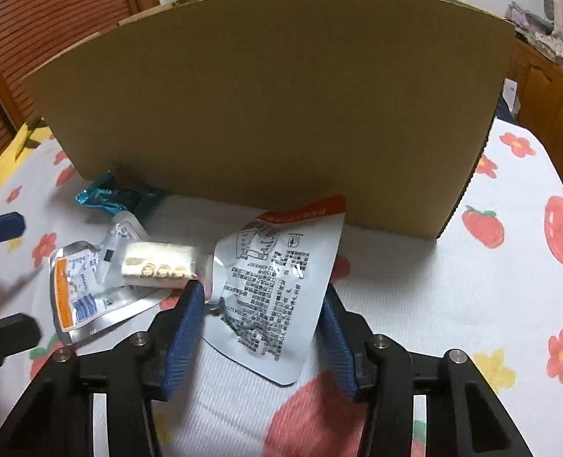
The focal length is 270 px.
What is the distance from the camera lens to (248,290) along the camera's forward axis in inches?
4.70

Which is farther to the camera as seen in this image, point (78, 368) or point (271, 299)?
point (271, 299)

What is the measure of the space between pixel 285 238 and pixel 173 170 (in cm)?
8.8

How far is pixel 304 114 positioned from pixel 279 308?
3.15 inches

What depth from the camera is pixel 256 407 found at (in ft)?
0.326

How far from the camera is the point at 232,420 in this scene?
96 millimetres

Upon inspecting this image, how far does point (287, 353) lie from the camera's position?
0.357 feet

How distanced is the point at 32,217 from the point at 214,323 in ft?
0.773

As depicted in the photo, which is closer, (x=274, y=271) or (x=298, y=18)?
(x=298, y=18)

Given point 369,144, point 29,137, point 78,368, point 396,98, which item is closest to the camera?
point 78,368

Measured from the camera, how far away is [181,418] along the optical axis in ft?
0.314

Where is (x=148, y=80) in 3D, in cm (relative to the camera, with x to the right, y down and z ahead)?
(-6.2, -7.0, 10.4)

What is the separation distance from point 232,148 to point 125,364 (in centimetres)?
10.6

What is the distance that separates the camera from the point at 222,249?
134 mm

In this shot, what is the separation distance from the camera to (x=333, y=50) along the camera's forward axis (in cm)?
7.7

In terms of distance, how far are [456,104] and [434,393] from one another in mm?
98

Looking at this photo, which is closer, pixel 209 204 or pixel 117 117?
pixel 117 117

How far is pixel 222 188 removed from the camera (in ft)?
0.527

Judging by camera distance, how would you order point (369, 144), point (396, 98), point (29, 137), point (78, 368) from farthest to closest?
point (29, 137)
point (369, 144)
point (396, 98)
point (78, 368)

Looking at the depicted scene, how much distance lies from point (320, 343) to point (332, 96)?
0.340 ft

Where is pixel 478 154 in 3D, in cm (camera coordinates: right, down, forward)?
(8.3, -2.9, 9.0)

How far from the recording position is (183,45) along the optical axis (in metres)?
0.086

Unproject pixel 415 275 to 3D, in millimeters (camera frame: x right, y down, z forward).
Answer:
(71, 25, 130)
